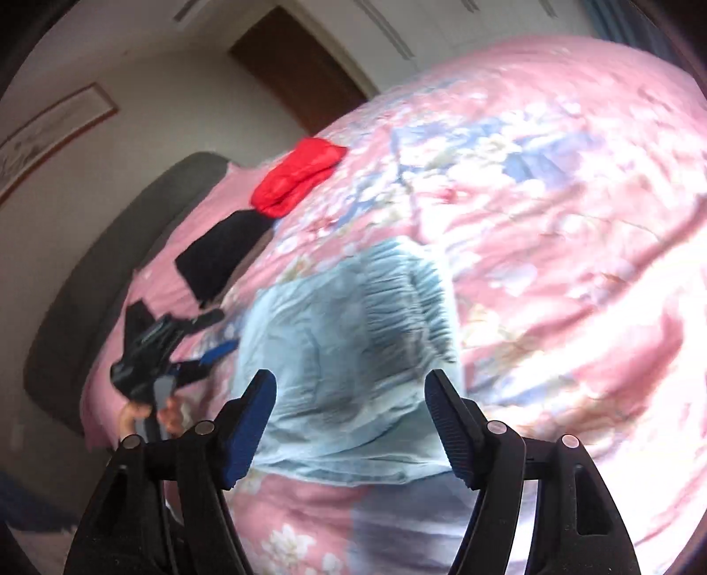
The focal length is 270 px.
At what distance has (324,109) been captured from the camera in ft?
9.009

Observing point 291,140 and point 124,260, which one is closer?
point 124,260

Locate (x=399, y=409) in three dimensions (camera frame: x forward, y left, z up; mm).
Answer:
(155, -28, -65)

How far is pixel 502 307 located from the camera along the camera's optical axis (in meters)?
0.156

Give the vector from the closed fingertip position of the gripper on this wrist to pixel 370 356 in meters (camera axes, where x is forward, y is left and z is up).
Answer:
(0.069, -0.012, -0.003)

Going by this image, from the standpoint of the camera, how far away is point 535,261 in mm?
160

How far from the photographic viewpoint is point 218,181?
133.1 cm

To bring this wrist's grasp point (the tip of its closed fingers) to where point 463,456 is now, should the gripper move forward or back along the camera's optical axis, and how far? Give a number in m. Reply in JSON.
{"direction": "back", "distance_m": 0.061}

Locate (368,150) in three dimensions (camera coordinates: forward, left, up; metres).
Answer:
(0.516, -0.033, 0.325)

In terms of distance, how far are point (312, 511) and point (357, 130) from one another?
854mm

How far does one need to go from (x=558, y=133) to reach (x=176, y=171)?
1721mm

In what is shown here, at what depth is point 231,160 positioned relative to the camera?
145.7 centimetres

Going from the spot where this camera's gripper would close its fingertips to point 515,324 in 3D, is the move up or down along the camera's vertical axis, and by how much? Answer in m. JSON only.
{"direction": "up", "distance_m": 0.023}

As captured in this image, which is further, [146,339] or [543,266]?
[146,339]

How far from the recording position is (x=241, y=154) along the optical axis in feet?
6.494

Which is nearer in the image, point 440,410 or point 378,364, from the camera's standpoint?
point 440,410

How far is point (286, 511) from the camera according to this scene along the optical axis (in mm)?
149

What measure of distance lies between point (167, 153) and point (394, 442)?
6.729ft

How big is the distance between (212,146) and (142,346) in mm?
2154

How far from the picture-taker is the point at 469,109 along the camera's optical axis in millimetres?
373

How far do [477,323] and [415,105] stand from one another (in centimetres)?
65.9

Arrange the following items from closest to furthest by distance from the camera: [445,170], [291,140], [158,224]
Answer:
1. [445,170]
2. [158,224]
3. [291,140]

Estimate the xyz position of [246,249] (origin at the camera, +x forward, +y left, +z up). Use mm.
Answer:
(571, 238, 120)

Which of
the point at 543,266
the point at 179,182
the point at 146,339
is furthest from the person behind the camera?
the point at 179,182

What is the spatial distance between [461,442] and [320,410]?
13.7 cm

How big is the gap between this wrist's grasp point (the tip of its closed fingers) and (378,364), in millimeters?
62

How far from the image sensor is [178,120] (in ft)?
4.616
